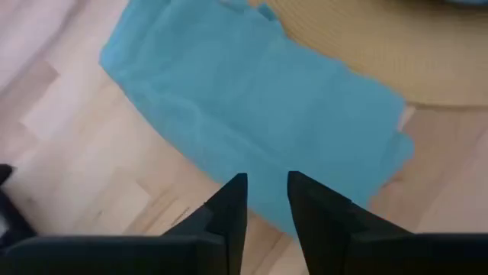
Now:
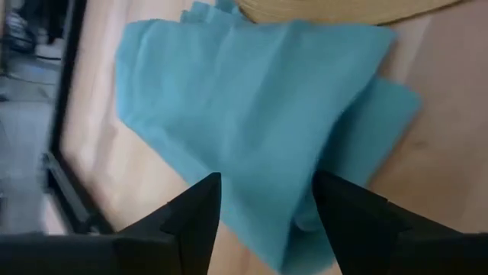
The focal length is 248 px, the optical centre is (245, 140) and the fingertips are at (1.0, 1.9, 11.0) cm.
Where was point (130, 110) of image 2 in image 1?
[124, 65]
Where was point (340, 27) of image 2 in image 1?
[374, 81]
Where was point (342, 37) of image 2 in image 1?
[375, 89]
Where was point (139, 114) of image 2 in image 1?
[140, 75]
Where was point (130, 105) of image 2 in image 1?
[128, 60]
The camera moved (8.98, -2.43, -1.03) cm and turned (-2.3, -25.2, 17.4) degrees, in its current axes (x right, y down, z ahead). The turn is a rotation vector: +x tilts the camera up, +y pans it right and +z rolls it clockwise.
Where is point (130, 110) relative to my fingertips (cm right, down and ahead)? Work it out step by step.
Same point in image 1: (124, 65)
Lens distortion: small
Without the rotation = (124, 65) rotated by (2.3, 25.2, -17.4) degrees = (224, 84)
Shift in x = 224 - 130 = 94 px
Pixels from centre = 224 - 245 = -21 px
Depth = (focal length × move right - pixels from centre × move ahead) / shift = (248 × 8.98 - (-21) × (-1.03)) / 94 = (2227.04 - 21.63) / 94 = 2205.41 / 94 = 23.5 cm
Right of the camera ≈ -11.1 cm
Down from the camera ≈ -2.8 cm
Offset = (right, down, depth) - fingertips = (-11.1, -2.8, 23.5) - (1.0, 1.9, 11.0) = (-12.1, -4.7, 12.5) cm
Is that point where the fingertips would close? no
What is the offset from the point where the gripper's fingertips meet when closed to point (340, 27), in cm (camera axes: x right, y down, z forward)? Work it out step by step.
Same point in image 1: (374, 81)
Lens distortion: small
Without the rotation = (374, 81) rotated by (2.3, 25.2, -17.4) degrees = (529, -31)
Shift in x = 529 - 340 = 189 px
Pixels from centre = 529 - 245 = 284 px
Depth = (focal length × move right - pixels from centre × move ahead) / shift = (248 × 8.98 - 284 × (-1.03)) / 189 = (2227.04 - (-292.52)) / 189 = 2519.56 / 189 = 13.3 cm
Right of the camera = (x - centre x) × depth / focal length = (340 - 245) × 13.3 / 248 = 5.1 cm
Down from the camera = (y - centre y) × depth / focal length = (27 - 140) × 13.3 / 248 = -6.1 cm
Offset = (right, down, depth) - fingertips = (5.1, -6.1, 13.3) - (1.0, 1.9, 11.0) = (4.1, -8.0, 2.3) cm
Is that point where the fingertips would close? no
